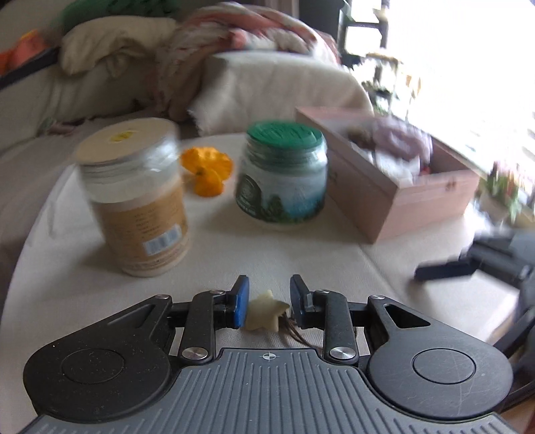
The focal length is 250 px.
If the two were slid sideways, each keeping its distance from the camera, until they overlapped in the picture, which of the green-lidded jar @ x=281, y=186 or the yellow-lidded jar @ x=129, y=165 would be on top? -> The yellow-lidded jar
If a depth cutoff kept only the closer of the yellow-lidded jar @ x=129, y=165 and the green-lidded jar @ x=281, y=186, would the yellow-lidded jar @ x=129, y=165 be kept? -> Yes
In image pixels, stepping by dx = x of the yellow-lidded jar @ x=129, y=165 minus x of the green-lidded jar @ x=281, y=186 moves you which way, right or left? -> Left
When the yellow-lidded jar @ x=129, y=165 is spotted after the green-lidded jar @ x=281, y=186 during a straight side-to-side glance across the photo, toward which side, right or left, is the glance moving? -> Left
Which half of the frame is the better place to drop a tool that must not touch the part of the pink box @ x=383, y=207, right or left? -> Left
